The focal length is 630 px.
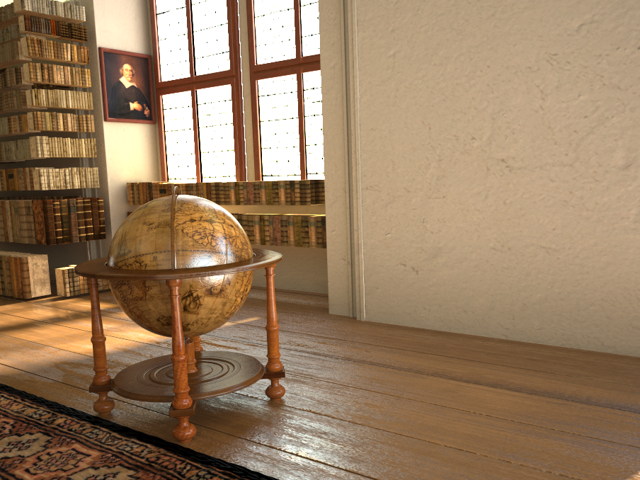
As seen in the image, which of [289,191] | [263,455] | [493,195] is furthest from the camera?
[289,191]

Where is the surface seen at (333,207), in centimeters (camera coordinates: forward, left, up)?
(658, -14, 34)

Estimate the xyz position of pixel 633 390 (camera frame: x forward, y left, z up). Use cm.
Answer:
(409, -208, -100)

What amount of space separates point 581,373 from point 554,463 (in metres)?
1.53

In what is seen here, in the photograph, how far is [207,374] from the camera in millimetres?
4036

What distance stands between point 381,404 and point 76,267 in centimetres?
207

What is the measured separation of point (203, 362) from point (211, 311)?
0.72 m

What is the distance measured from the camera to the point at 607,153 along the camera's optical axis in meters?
4.81

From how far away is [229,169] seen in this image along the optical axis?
8.72 m

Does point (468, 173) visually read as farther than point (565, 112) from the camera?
Yes

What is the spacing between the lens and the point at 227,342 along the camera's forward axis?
18.8ft

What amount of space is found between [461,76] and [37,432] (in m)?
4.25

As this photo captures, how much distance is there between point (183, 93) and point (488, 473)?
7443mm

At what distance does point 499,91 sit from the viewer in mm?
5283

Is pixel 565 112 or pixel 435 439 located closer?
pixel 435 439

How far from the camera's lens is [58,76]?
8.34 m

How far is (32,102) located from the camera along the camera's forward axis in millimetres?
8104

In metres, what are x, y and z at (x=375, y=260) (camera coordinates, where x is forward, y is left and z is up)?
(6.21, -0.55, -0.21)

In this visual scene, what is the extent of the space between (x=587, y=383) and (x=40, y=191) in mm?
8550

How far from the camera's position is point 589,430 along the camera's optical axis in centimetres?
349

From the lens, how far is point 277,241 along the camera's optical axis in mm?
7448

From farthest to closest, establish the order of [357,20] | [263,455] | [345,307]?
[345,307], [357,20], [263,455]
